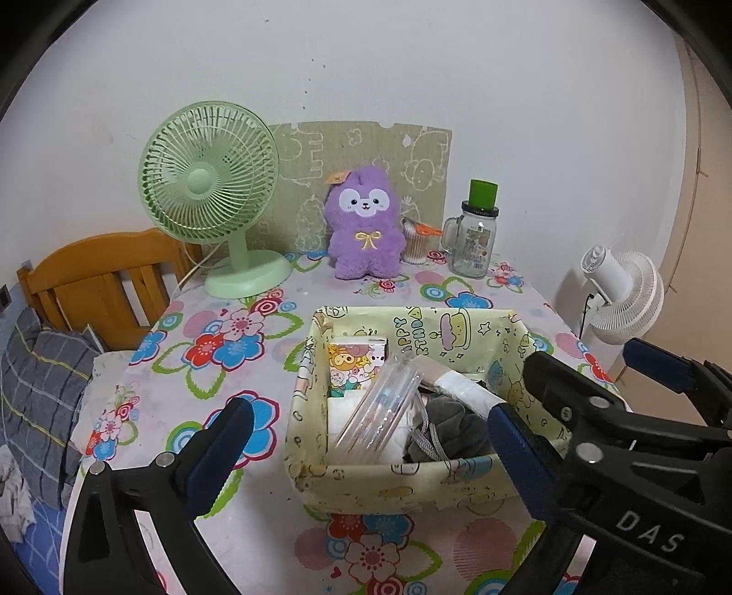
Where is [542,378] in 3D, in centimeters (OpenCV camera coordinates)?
(7.0, 2.4, 9.6)

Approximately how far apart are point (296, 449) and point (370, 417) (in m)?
0.066

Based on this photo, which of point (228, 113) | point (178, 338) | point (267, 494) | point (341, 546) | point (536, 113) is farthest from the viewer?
point (536, 113)

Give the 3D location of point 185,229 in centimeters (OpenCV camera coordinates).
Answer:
(-26.7, -13.1, 33.1)

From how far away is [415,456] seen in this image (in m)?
0.178

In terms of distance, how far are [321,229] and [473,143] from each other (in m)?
0.387

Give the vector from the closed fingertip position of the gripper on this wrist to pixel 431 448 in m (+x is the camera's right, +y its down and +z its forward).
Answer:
(0.042, 0.051, 0.041)

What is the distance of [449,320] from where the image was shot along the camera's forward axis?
0.255 m

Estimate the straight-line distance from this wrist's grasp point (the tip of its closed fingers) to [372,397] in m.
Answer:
0.074

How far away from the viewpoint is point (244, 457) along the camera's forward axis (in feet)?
0.730

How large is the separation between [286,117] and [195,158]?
254 mm

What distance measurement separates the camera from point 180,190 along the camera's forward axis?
0.284 m

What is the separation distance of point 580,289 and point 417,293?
69.5cm

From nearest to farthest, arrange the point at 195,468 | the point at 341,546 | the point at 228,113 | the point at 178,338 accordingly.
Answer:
the point at 195,468 < the point at 341,546 < the point at 228,113 < the point at 178,338

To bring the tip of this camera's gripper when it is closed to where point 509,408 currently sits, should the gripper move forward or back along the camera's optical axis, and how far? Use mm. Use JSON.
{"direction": "back", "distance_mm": 31}

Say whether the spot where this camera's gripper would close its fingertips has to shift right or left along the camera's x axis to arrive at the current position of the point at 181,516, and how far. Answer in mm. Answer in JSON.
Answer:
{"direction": "left", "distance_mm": 45}

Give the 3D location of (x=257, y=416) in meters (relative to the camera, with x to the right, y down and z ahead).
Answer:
(-0.115, 0.099, 0.263)

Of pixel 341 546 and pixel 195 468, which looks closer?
pixel 195 468

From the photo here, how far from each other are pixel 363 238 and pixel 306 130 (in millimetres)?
260

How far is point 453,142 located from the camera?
490 mm

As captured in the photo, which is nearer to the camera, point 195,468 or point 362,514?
point 195,468

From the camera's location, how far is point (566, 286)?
28.99 inches

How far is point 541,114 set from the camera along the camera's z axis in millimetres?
437

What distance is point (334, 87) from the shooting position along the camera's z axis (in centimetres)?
40.4

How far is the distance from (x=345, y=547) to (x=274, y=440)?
0.401ft

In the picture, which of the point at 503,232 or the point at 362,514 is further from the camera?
the point at 503,232

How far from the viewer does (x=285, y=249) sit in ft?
1.959
